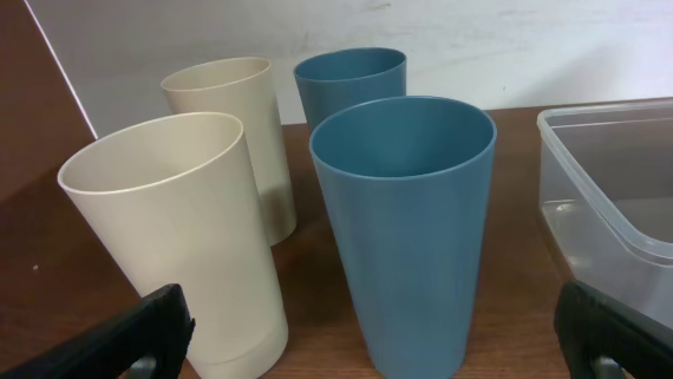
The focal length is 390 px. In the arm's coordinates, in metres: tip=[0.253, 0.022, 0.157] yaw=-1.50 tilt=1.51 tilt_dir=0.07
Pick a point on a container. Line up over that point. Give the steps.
Container: at (620, 149)
Where the gripper would land: below the image
Offset right in the image ≈ 0.219 m
Offset up in the image ≈ 0.250 m
Image right, in the arm's axes = (cos(yaw), sin(yaw)) = (cos(-1.50), sin(-1.50)) = (0.071, -0.997)
Image up, in the arm's axes = (-sin(yaw), cos(yaw)) = (0.997, 0.071)
Move = offset right * image right + offset up * image up = 0.219 * (0.071, -0.997) + 0.250 * (0.997, 0.071) = (0.265, -0.201) m
Target = tip + move = (0.253, 0.022) + (0.265, -0.201) = (0.518, -0.179) m
Length of the move = sqrt(0.265^2 + (-0.201)^2) = 0.333 m
Lined up to begin with (within 0.02 m)? 0.333 >= 0.02, so no
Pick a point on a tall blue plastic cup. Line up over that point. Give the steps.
Tall blue plastic cup: at (403, 148)
Where the gripper would land: below the image
Offset right in the image ≈ 0.015 m
Offset up in the image ≈ 0.148 m
Image right, in the arm's axes = (cos(yaw), sin(yaw)) = (cos(-1.50), sin(-1.50)) = (0.071, -0.997)
Image up, in the arm's axes = (-sin(yaw), cos(yaw)) = (0.997, 0.071)
Move = offset right * image right + offset up * image up = 0.015 * (0.071, -0.997) + 0.148 * (0.997, 0.071) = (0.149, -0.004) m
Target = tip + move = (0.253, 0.022) + (0.149, -0.004) = (0.402, 0.018) m
Length of the move = sqrt(0.149^2 + (-0.004)^2) = 0.149 m
Lined up to begin with (within 0.02 m)? 0.149 >= 0.02, so no
